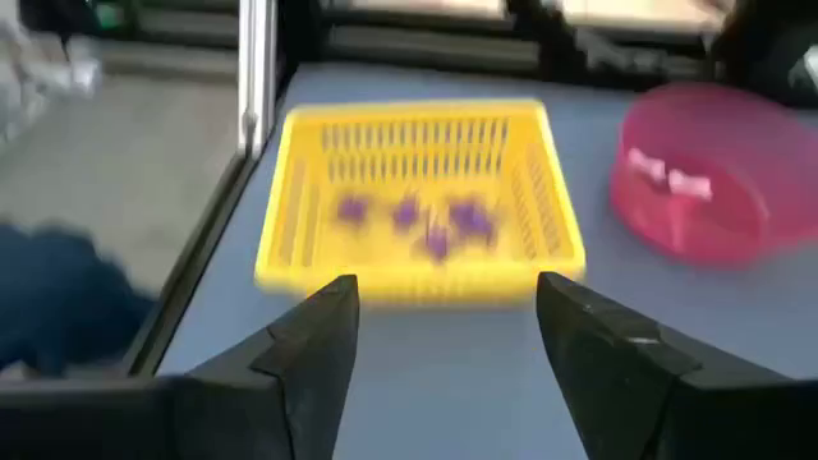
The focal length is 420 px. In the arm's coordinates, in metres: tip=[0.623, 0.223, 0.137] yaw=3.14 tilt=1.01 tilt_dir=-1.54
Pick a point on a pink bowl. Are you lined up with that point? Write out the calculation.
Pink bowl: at (754, 203)
Where the gripper would land if lowered straight down: (442, 416)
Error right in the picture ≈ 0.210 m
Error up in the picture ≈ 0.125 m
Picture right, in the arm's axes = (cos(yaw), sin(yaw)) = (cos(3.14), sin(3.14)) = (-1.000, 0.002)
Picture up, in the arm's axes = (-sin(yaw), cos(yaw)) = (-0.002, -1.000)
Move = error right * picture right + error up * picture up = 0.210 * (-1.000, 0.002) + 0.125 * (-0.002, -1.000) = (-0.210, -0.125) m
Goal = tip + move = (0.623, 0.223) + (-0.210, -0.125) = (0.413, 0.098) m
Length of the move = sqrt((-0.210)^2 + (-0.125)^2) = 0.244 m
Lined up (within 0.02 m)? 0.244 >= 0.02, so no
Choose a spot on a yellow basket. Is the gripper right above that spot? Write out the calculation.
Yellow basket: at (297, 192)
Where the gripper would land if lowered straight down: (442, 416)
Error right in the picture ≈ -0.079 m
Error up in the picture ≈ 0.112 m
Picture right, in the arm's axes = (cos(yaw), sin(yaw)) = (cos(3.14), sin(3.14)) = (-1.000, 0.002)
Picture up, in the arm's axes = (-sin(yaw), cos(yaw)) = (-0.002, -1.000)
Move = error right * picture right + error up * picture up = -0.079 * (-1.000, 0.002) + 0.112 * (-0.002, -1.000) = (0.079, -0.112) m
Goal = tip + move = (0.623, 0.223) + (0.079, -0.112) = (0.702, 0.111) m
Length of the move = sqrt(0.079^2 + (-0.112)^2) = 0.137 m
Lined up (within 0.02 m)? 0.137 >= 0.02, so no
